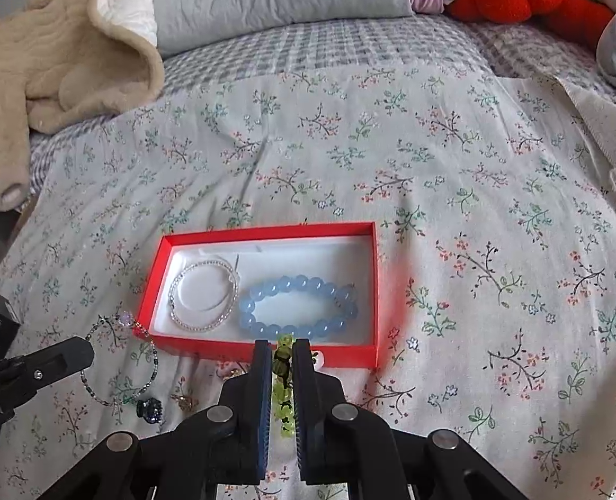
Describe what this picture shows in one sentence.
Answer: A black gripper holds a green beaded item in front of an open red-rimmed box with two beaded bracelets inside, on a floral cloth with other small accessories nearby.
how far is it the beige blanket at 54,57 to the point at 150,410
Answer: around 1079mm
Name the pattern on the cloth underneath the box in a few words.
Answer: Small floral sprigs
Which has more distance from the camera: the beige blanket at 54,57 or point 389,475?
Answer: the beige blanket at 54,57
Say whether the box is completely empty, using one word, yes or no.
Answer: No
